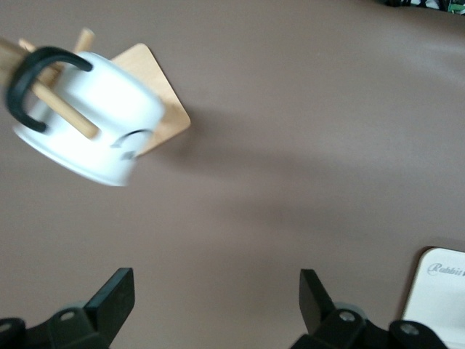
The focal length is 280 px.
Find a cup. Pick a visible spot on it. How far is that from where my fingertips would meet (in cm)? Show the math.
Where the fingertips would meet: at (217, 284), depth ≈ 16.4 cm
Cup: at (126, 112), depth ≈ 23.0 cm
Ahead = object depth - fingertip depth = 23.0 - 16.4 = 6.6 cm
Right of the fingertips ≈ -7.8 cm
Down from the fingertips ≈ -11.6 cm
Total distance = √(ahead² + right² + down²) = √(6.6² + (-7.8)² + (-11.6)²) = 15.5 cm
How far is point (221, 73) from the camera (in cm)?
49.7
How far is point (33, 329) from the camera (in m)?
0.108
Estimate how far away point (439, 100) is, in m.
0.527
